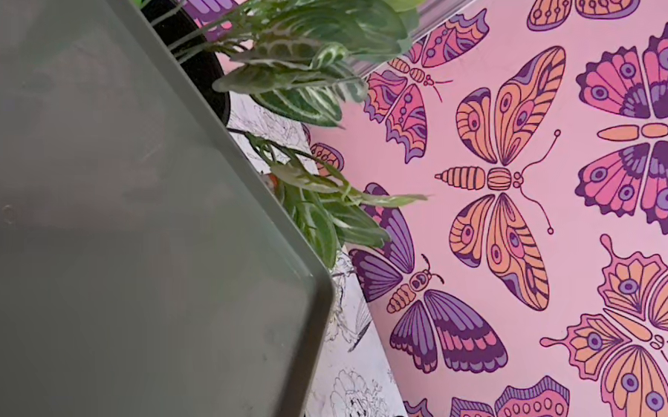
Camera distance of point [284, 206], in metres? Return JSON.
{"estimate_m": 0.223}
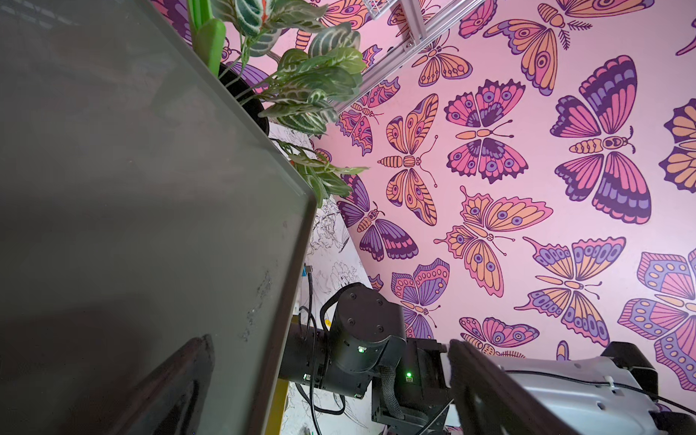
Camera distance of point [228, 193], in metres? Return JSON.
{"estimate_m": 0.152}
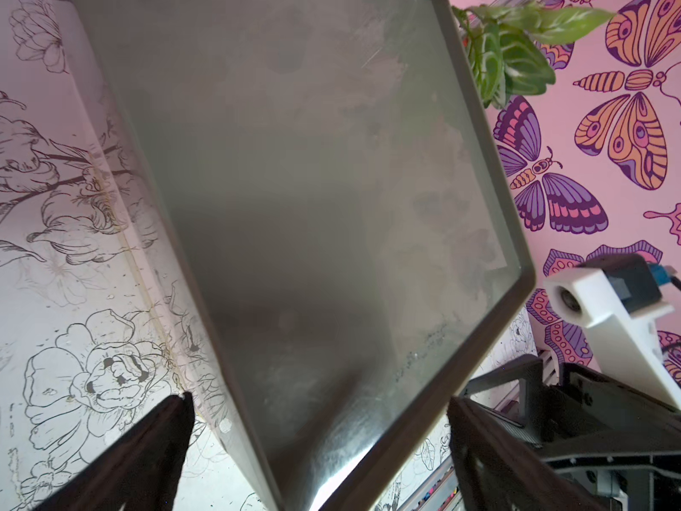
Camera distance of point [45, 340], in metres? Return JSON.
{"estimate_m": 0.199}
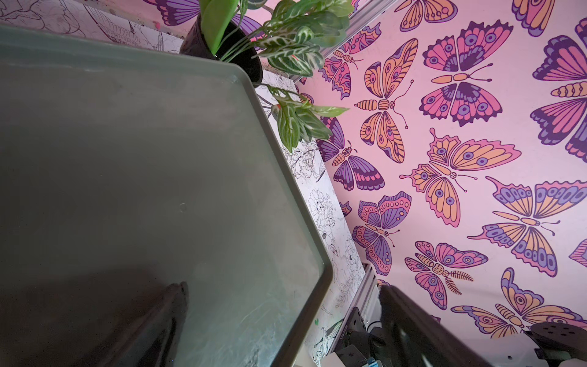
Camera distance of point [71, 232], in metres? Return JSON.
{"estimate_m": 0.076}
